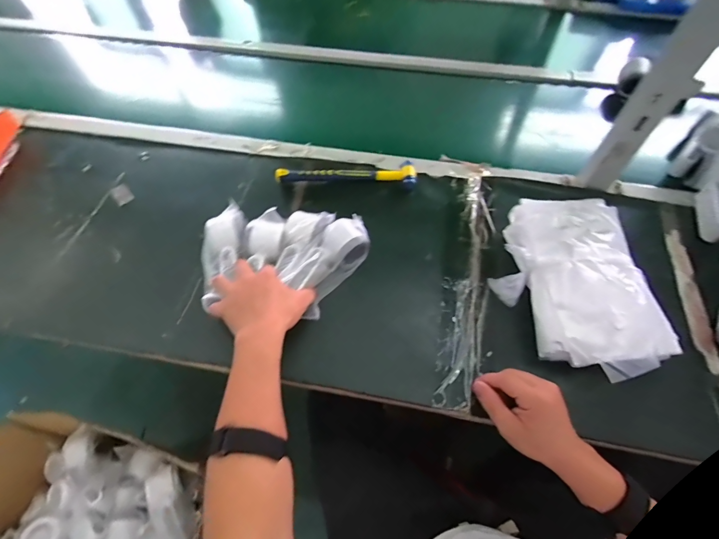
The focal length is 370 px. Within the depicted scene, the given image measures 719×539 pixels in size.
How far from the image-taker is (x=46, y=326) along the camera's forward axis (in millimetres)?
597

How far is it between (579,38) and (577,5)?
0.137 m

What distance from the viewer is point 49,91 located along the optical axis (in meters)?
1.671

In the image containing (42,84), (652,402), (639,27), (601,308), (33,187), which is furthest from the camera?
(42,84)

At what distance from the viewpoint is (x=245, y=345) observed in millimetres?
396

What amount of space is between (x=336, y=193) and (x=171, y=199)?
0.297 metres

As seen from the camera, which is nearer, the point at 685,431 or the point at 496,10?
the point at 685,431

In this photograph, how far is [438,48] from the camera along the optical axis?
3.741ft

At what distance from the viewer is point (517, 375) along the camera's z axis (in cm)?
42.3

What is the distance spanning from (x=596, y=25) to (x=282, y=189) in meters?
0.993

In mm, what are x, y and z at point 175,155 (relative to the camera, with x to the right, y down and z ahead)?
(-351, -217, 701)

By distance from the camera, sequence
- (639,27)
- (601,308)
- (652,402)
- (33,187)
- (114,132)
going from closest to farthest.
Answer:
(601,308)
(652,402)
(33,187)
(114,132)
(639,27)

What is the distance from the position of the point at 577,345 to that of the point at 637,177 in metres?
0.440

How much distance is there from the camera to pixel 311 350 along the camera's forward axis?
1.808 feet

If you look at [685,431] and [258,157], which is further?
[258,157]

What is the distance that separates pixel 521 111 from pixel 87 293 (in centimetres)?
102.1

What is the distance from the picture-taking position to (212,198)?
658mm

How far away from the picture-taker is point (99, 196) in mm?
660

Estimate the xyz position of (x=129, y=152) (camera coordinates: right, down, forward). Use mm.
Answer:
(-443, -225, 705)

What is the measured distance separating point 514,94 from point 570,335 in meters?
0.650

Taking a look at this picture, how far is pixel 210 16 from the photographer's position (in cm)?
153.3

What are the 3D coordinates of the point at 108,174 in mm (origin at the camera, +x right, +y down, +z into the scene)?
(-466, -177, 681)
